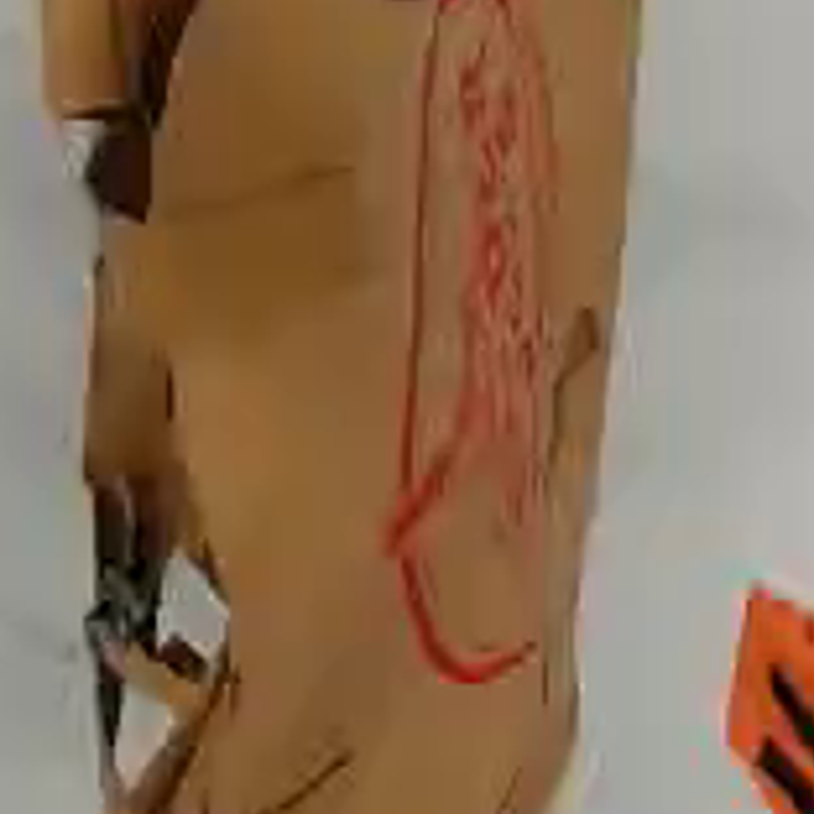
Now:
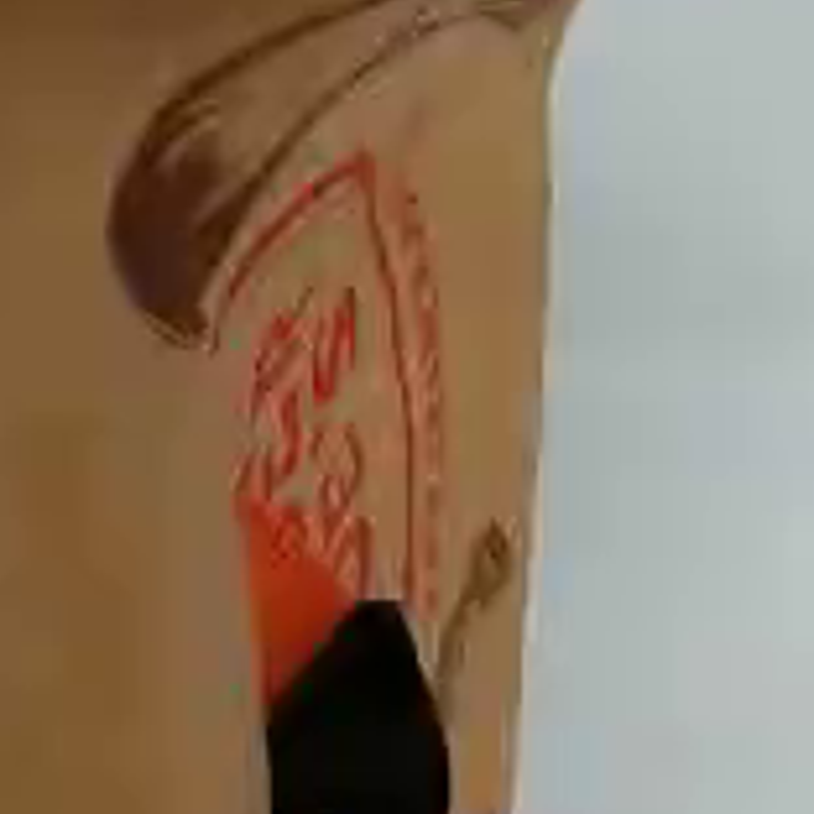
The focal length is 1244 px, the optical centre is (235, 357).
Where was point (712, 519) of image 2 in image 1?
[722, 424]
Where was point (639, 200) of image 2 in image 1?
[649, 87]
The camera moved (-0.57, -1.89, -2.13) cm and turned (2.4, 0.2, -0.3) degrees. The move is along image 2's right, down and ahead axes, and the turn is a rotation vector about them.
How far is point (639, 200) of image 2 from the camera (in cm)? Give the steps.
Same point in image 1: (649, 87)
Lens distortion: small
With the camera's turn undone = (649, 87) rotated by (-2.4, -0.2, 0.3) degrees = (642, 144)
Shift in y = 144 - 200 = -56 px
Pixels from centre = 144 - 357 = -213 px
Depth = (focal length × move down - pixels from centre × move ahead) / shift = (1244 × (-1.89) - (-213) × (-2.13)) / (-56) = (-2351.16 - 453.69) / (-56) = -2804.85 / (-56) = 50.1 cm
